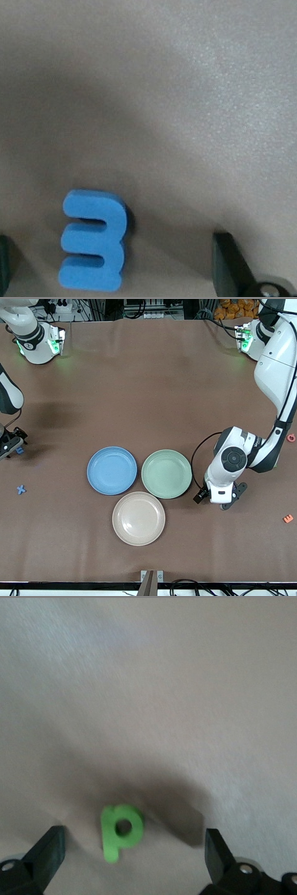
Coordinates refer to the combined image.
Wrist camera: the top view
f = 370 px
End to end, the blue letter located at (93, 241) spans about 4 cm.
The estimated depth of the blue letter located at (93, 241) from the camera is 14 cm.
